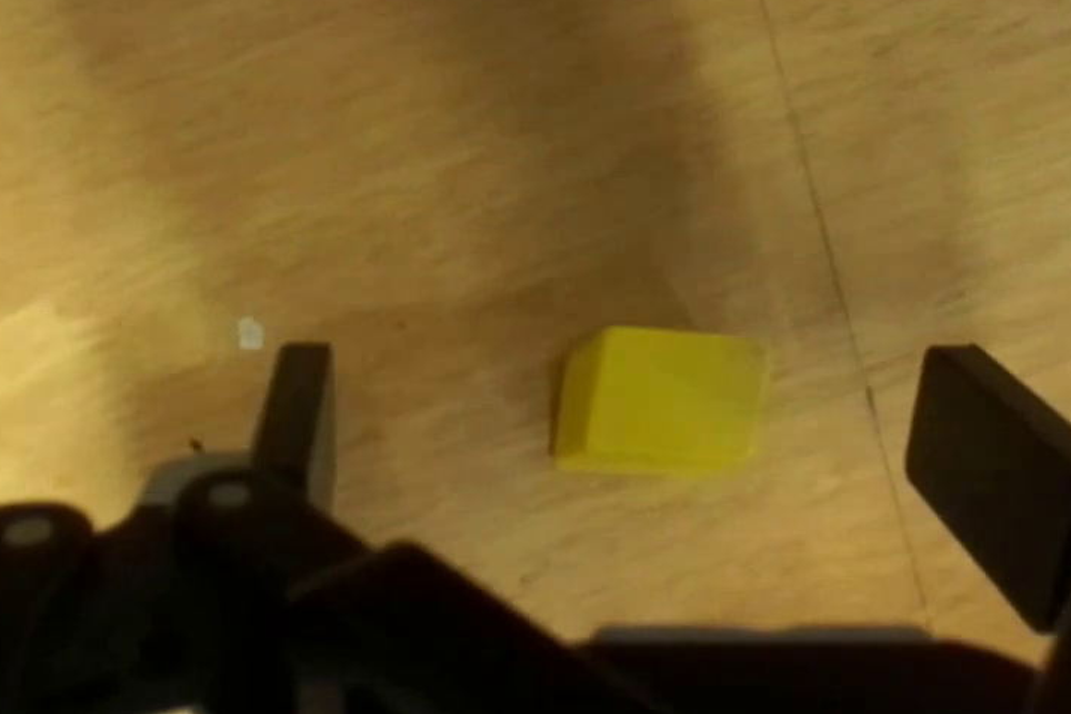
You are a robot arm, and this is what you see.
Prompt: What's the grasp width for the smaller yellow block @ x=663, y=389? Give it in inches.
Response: I'd estimate 1.3 inches.

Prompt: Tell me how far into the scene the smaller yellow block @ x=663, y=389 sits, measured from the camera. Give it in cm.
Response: Estimated at 16.9 centimeters.

